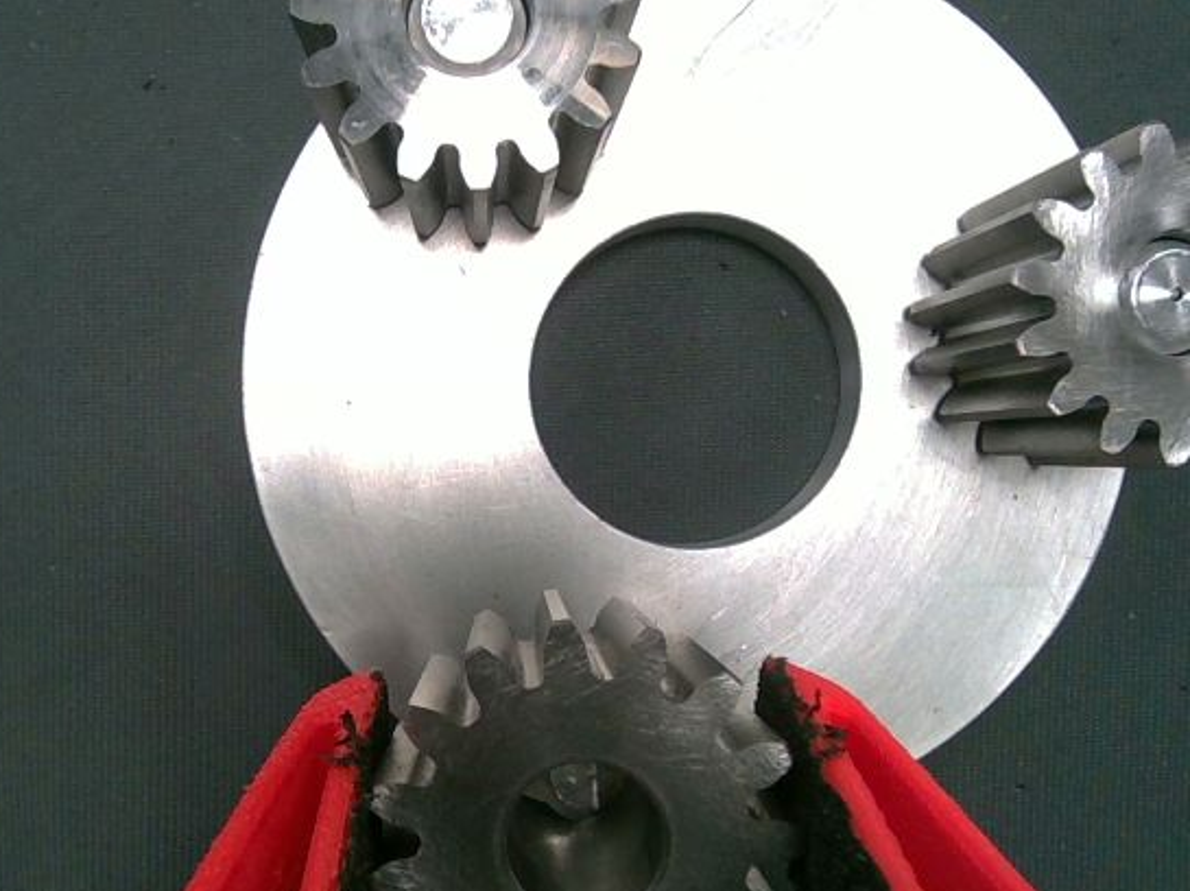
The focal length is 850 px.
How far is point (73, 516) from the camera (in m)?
0.132
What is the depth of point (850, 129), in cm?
12.5
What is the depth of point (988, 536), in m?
0.129
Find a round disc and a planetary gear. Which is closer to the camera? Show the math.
Round disc: at (819, 114), depth ≈ 12.5 cm
Planetary gear: at (1062, 313), depth ≈ 10.1 cm
Compare the depths: 10.1 < 12.5
Answer: planetary gear
